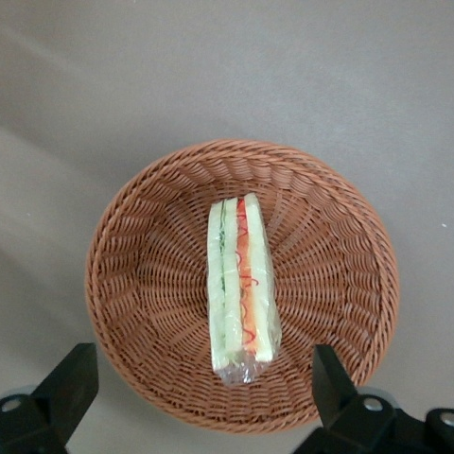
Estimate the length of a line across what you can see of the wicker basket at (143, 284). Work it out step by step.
Real span ≈ 28.6 cm
Edges: (119, 372), (363, 198)
Span in pixels = sqrt((363 - 119)^2 + (372 - 198)^2) = 300 px
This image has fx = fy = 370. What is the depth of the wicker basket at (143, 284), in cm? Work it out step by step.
Depth = focal length * real span / span in pixels = 370 * 28.6 / 300 = 35.3 cm
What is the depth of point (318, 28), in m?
0.331
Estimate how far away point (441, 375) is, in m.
0.399
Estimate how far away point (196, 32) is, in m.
0.340
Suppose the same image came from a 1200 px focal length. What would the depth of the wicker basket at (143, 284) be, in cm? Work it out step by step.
Depth = focal length * real span / span in pixels = 1200 * 28.6 / 300 = 114.4 cm
